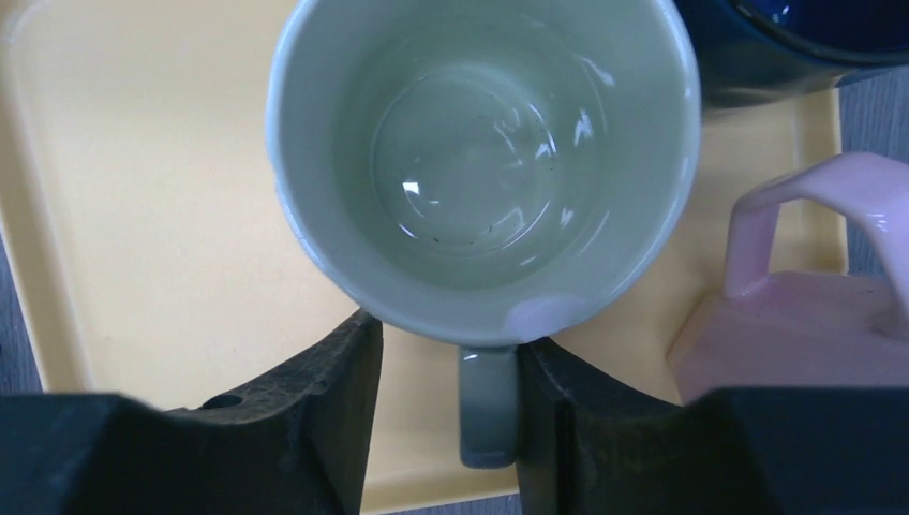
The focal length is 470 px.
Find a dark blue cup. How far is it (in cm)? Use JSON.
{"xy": [780, 48], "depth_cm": 10.1}
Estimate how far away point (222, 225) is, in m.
0.181
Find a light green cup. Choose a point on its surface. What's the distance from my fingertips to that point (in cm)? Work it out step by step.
Where the fingertips would meet: at (439, 319), depth: about 14.9 cm
Light green cup: at (483, 123), depth: about 14.4 cm
Forward = object depth - fingertip depth = 14.4 - 14.9 = -0.5 cm
Right of the fingertips: about 1.4 cm
Down from the fingertips: about -6.1 cm
Straight-line distance = sqrt(forward^2 + right^2 + down^2) = sqrt((-0.5)^2 + 1.4^2 + (-6.1)^2) = 6.3 cm
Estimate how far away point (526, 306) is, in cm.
9.7
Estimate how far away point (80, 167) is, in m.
0.177
